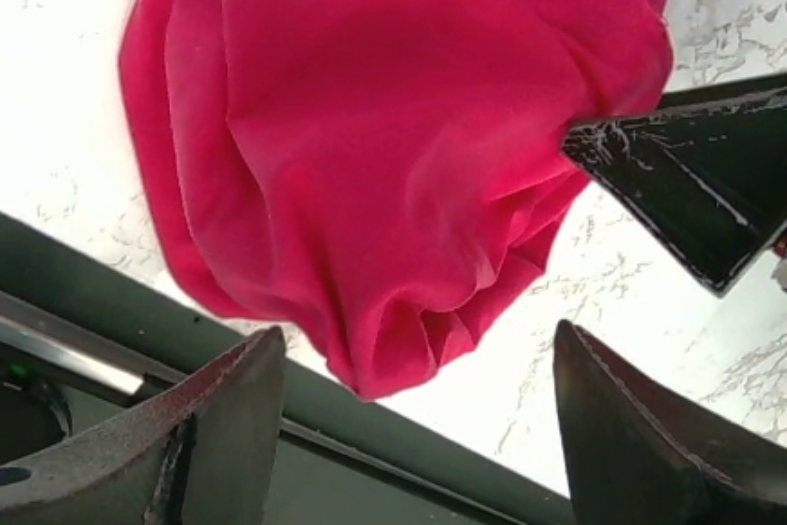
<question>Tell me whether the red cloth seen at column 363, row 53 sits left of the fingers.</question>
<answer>Yes.</answer>
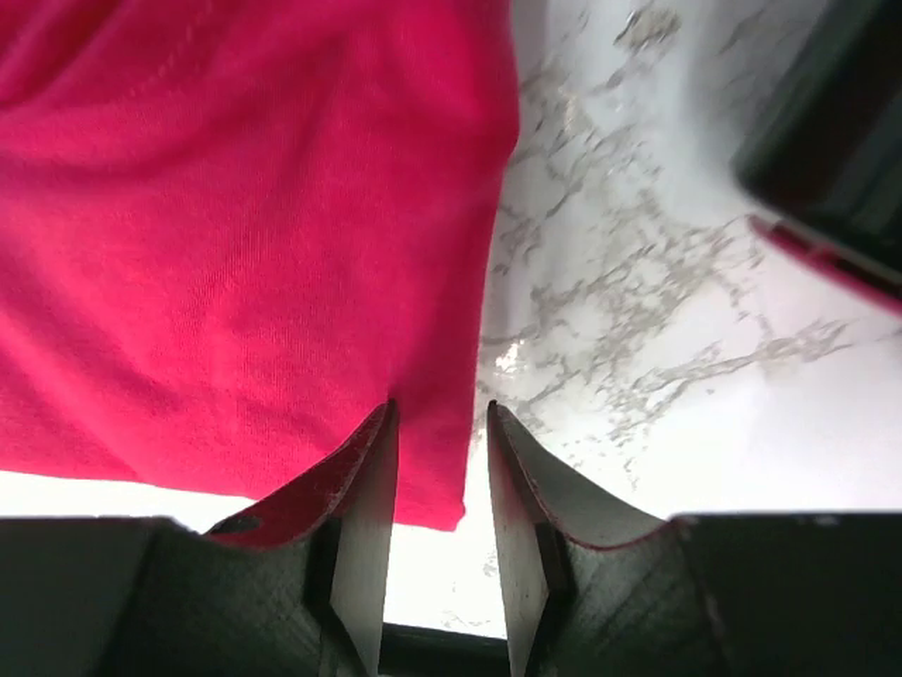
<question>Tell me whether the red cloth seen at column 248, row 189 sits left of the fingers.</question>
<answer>Yes.</answer>
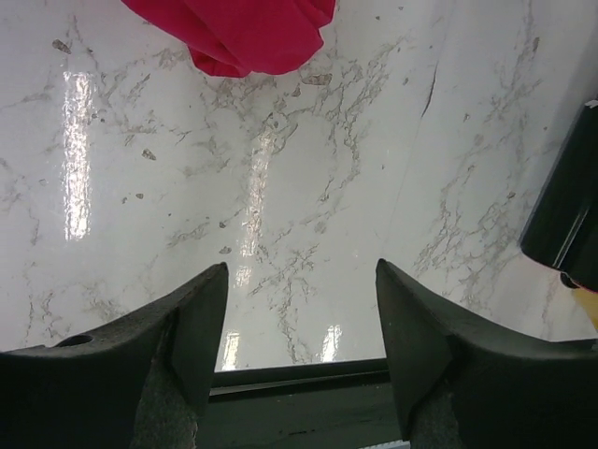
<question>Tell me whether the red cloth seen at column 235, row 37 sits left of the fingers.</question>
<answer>Yes.</answer>
